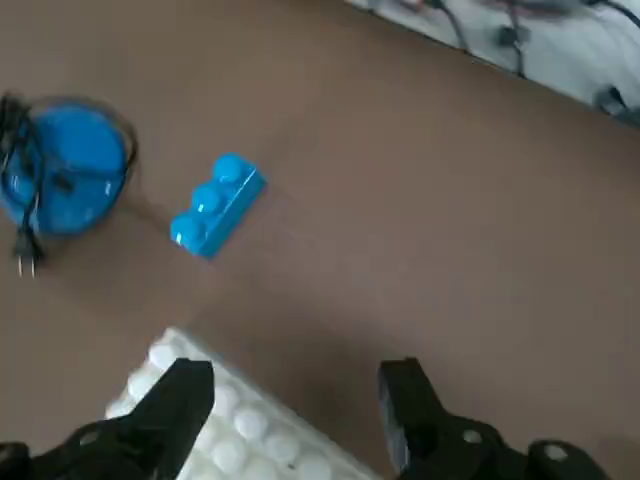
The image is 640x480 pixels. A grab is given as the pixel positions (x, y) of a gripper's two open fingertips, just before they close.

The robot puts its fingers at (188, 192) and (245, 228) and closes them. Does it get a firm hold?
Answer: Yes

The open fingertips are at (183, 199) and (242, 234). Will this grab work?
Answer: Yes

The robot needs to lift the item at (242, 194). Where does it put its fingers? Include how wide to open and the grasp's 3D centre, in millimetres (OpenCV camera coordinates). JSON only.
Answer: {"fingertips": [[195, 180], [246, 235]], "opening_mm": 75, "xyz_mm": [-95, -34, 361]}

